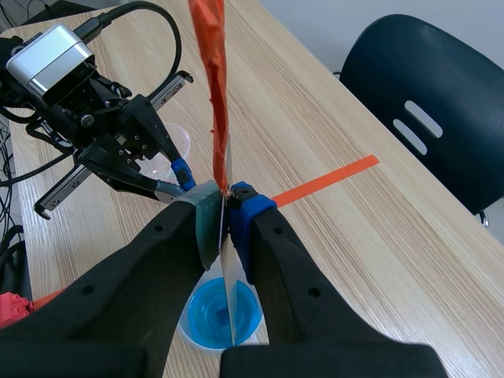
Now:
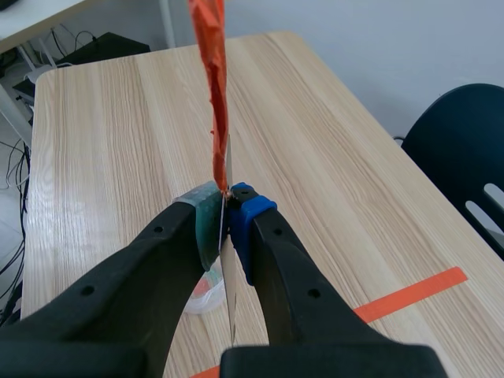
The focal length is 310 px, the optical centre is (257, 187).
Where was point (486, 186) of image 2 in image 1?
[406, 103]
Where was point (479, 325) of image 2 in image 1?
[386, 191]
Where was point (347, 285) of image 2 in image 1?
[286, 174]
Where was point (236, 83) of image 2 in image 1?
[188, 30]
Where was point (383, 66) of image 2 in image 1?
[325, 13]
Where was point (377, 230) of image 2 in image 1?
[310, 134]
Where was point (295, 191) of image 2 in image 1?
[243, 112]
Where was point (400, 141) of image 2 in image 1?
[338, 75]
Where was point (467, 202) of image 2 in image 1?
[394, 120]
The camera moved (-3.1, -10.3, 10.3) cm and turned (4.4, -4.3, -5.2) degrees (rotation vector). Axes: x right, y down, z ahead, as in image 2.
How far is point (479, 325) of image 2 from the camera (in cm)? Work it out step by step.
Match in image 1: (386, 191)
Lens distortion: too large to triangulate
Estimated depth ≈ 36.6 cm
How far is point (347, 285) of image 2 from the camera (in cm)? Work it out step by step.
Match in image 1: (286, 174)
Lens distortion: small
Corrected for the turn = (286, 174) rotated by (-4.4, 4.3, 5.2) degrees = (310, 202)
Shift in y = 202 - 285 = -83 px
Pixels from centre = 202 - 187 = 15 px
Depth = (focal length * move down - pixels from centre * move ahead) / shift = (310 * (-10.3) - 15 * 10.3) / (-83) = (-3193 - 154.5) / (-83) = -3347.5 / (-83) = 40.3 cm
